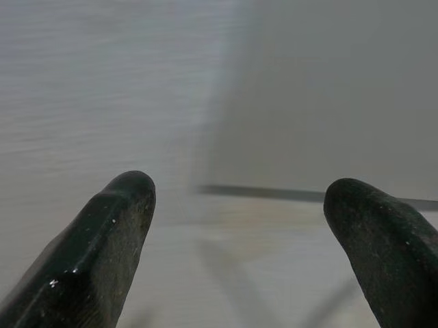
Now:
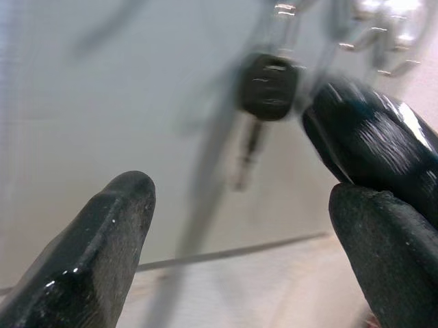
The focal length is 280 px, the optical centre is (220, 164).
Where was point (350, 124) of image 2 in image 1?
moved
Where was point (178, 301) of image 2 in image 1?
hidden
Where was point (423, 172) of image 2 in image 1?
out of view
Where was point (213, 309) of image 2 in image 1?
hidden
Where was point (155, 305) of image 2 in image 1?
hidden
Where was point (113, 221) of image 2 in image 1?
on the gripper
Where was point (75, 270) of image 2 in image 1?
on the gripper
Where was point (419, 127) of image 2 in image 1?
out of view
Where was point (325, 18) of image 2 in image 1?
out of view
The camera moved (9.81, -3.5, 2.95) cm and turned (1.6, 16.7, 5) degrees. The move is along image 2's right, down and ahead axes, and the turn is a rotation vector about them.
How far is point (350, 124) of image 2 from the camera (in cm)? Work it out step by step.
Same point in image 1: it moved, so can't triangulate
Depth by eye ≈ 9.0 cm
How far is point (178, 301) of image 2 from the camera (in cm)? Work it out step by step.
Same point in image 1: hidden, so can't triangulate
Depth by eye ≈ 21.5 cm
